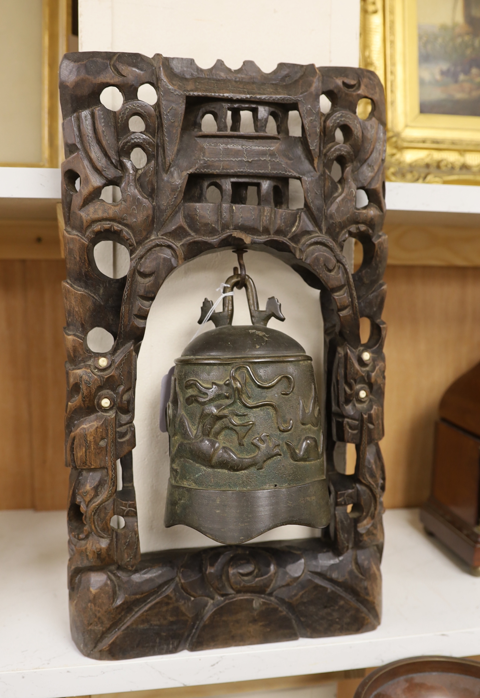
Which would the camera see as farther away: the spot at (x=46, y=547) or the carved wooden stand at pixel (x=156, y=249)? the spot at (x=46, y=547)
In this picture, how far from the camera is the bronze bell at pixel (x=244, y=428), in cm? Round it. roughly 67 cm
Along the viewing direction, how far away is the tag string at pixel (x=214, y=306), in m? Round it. roughly 0.72 m
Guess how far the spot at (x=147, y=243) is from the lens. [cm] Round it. roughly 68 cm
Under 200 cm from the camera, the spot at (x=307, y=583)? yes
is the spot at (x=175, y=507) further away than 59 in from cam no
